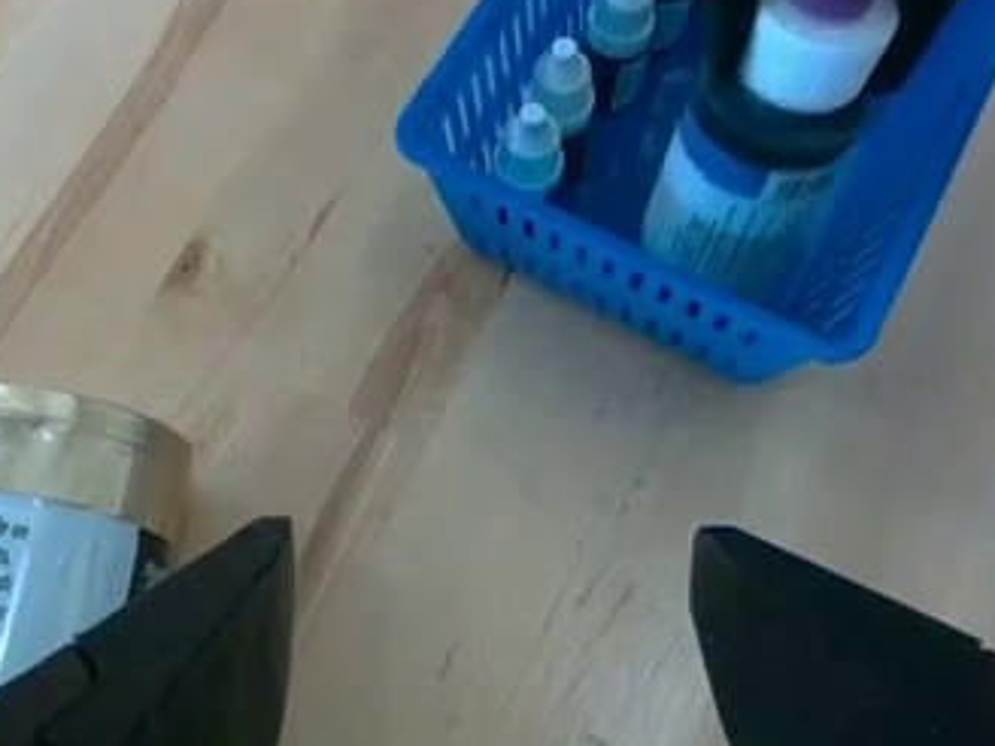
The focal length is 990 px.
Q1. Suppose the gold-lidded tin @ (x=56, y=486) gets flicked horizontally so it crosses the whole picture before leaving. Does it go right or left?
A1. Right.

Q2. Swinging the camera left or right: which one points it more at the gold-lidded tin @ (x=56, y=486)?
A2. Left.

